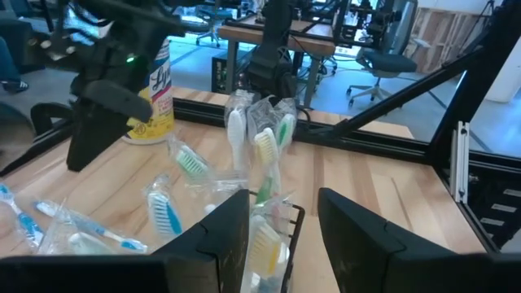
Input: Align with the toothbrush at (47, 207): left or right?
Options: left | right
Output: left
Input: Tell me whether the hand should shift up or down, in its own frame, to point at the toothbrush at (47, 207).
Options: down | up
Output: down
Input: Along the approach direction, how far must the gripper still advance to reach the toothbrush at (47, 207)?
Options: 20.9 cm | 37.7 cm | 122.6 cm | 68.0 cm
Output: 20.9 cm
